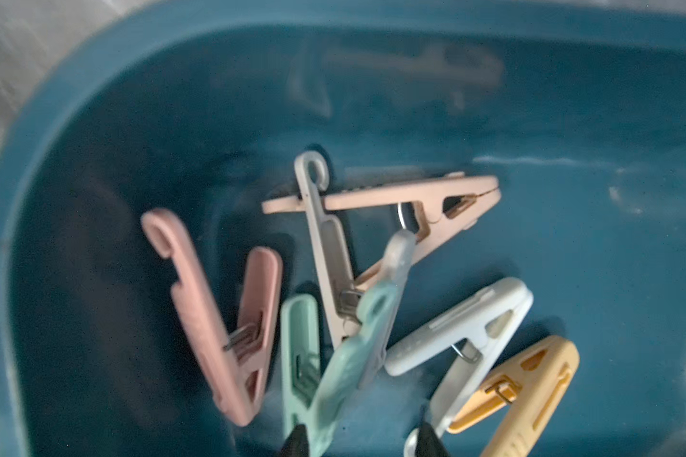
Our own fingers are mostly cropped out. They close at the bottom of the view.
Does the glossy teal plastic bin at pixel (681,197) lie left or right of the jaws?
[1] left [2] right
2
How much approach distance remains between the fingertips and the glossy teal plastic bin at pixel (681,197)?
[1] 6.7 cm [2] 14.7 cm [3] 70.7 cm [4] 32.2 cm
1
